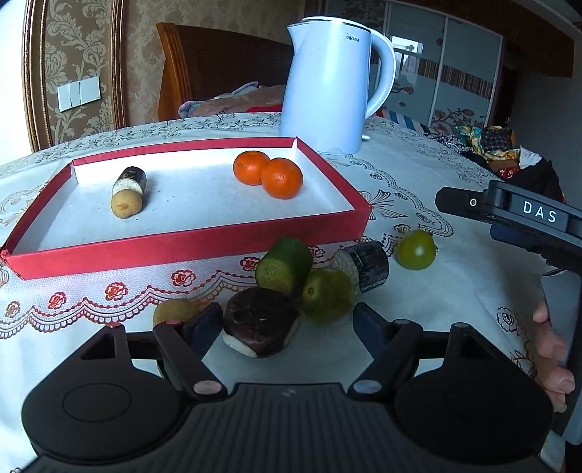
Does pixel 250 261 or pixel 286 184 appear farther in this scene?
pixel 286 184

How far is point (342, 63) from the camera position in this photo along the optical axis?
0.36 metres

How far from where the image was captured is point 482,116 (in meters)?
2.56

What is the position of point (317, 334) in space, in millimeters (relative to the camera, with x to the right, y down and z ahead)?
(18, 57, 161)

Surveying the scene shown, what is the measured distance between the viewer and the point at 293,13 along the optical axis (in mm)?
1892

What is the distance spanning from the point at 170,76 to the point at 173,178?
0.99 metres

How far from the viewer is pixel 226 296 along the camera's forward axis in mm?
179

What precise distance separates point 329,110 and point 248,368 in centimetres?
39.4

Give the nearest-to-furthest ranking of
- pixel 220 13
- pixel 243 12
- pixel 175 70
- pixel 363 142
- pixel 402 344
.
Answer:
pixel 402 344
pixel 363 142
pixel 175 70
pixel 220 13
pixel 243 12

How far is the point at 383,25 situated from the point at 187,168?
370.1cm

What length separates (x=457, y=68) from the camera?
2392 mm

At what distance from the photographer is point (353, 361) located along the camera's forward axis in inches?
5.80

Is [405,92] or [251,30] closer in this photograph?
[251,30]

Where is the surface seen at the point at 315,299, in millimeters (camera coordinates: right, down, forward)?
(16, 33, 158)

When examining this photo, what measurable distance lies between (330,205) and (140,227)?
19.2cm

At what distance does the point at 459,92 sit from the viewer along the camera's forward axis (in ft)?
8.37

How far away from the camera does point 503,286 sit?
209 mm

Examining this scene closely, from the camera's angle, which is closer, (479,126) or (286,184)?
(286,184)

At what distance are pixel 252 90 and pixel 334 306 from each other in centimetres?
152.4

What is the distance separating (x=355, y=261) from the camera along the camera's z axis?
0.570 ft

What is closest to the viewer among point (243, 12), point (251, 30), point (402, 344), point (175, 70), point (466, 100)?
point (402, 344)

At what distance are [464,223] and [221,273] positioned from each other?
0.30 metres

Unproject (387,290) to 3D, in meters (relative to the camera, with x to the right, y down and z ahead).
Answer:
(0.076, 0.037, 0.196)
